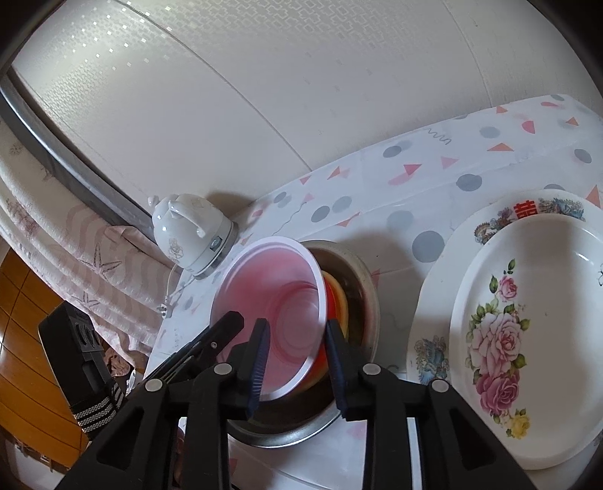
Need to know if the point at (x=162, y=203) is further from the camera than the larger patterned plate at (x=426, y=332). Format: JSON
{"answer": true}
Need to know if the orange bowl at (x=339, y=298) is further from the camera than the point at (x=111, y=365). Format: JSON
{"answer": false}
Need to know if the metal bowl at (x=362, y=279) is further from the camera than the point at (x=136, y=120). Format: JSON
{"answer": false}
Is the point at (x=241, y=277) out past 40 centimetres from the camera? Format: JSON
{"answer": false}
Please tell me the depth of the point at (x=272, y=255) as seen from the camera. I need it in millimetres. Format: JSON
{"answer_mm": 184}
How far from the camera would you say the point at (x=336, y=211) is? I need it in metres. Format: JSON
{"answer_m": 0.294}
